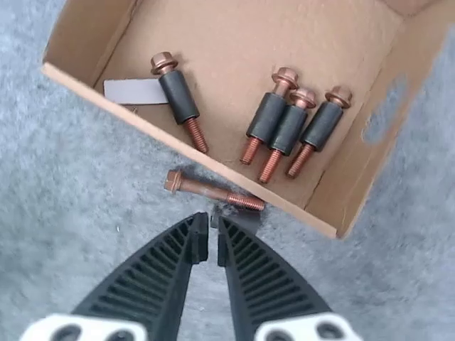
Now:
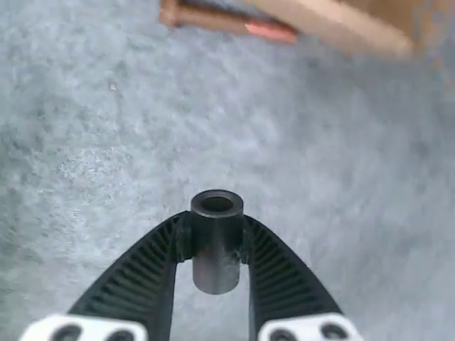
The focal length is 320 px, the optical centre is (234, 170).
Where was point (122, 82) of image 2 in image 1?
[127, 226]
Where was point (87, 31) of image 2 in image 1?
[108, 186]
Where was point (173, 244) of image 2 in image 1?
on the gripper
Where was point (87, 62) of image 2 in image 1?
[102, 208]
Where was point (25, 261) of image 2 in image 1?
out of view
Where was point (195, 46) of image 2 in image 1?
[189, 205]
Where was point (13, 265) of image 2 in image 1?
out of view
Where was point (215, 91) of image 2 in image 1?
hidden
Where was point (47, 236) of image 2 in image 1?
out of view
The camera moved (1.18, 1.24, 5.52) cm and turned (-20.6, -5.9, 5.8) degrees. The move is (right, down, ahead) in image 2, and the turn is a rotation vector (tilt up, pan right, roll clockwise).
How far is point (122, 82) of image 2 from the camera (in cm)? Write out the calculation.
In image 1: (127, 226)
Lens distortion: small
With the camera's turn undone = (127, 226) rotated by (20.6, 5.9, -5.8) degrees = (163, 119)
Shift in x = 163 - 122 = 41 px
Pixels from centre = 163 - 234 = -71 px
Depth = (focal length * move right - pixels from centre * move ahead) / shift = (320 * 1.18 - (-71) * 5.52) / 41 = (377.6 - (-391.92)) / 41 = 769.52 / 41 = 18.8 cm
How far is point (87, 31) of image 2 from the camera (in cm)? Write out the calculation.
In image 1: (108, 186)
Lens distortion: small
With the camera's turn undone = (108, 186) rotated by (20.6, 5.9, -5.8) degrees = (137, 81)
Shift in x = 137 - 87 = 50 px
Pixels from centre = 137 - 234 = -97 px
Depth = (focal length * move right - pixels from centre * move ahead) / shift = (320 * 1.18 - (-97) * 5.52) / 50 = (377.6 - (-535.44)) / 50 = 913.04 / 50 = 18.3 cm
